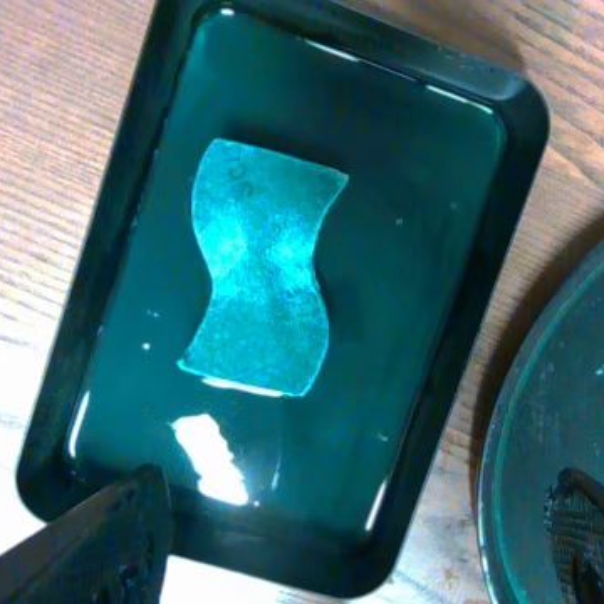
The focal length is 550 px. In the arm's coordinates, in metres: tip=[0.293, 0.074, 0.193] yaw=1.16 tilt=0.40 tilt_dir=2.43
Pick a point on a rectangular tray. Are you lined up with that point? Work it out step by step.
Rectangular tray: pixel (291, 76)
Going straight down, the gripper lands at: (313, 343)
Gap right in the image ≈ -0.011 m
Gap up in the image ≈ 0.136 m
Image right, in the arm's axes = (cos(yaw), sin(yaw)) = (cos(1.16), sin(1.16)) = (0.399, 0.917)
Image up, in the arm's axes = (-sin(yaw), cos(yaw)) = (-0.917, 0.399)
Move = gap right * image right + gap up * image up = -0.011 * (0.399, 0.917) + 0.136 * (-0.917, 0.399) = (-0.129, 0.044) m
Target = tip + move = (0.293, 0.074) + (-0.129, 0.044) = (0.164, 0.118) m
Distance to move = sqrt((-0.129)^2 + 0.044^2) = 0.136 m
Lined up (within 0.02 m)? 0.136 >= 0.02, so no
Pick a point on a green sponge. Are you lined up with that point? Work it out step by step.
Green sponge: pixel (264, 193)
Going straight down, the gripper lands at: (313, 343)
Gap right in the image ≈ -0.023 m
Gap up in the image ≈ 0.072 m
Image right, in the arm's axes = (cos(yaw), sin(yaw)) = (cos(1.16), sin(1.16)) = (0.399, 0.917)
Image up, in the arm's axes = (-sin(yaw), cos(yaw)) = (-0.917, 0.399)
Move = gap right * image right + gap up * image up = -0.023 * (0.399, 0.917) + 0.072 * (-0.917, 0.399) = (-0.075, 0.008) m
Target = tip + move = (0.293, 0.074) + (-0.075, 0.008) = (0.218, 0.082) m
Distance to move = sqrt((-0.075)^2 + 0.008^2) = 0.075 m
Lined up (within 0.02 m)? 0.075 >= 0.02, so no
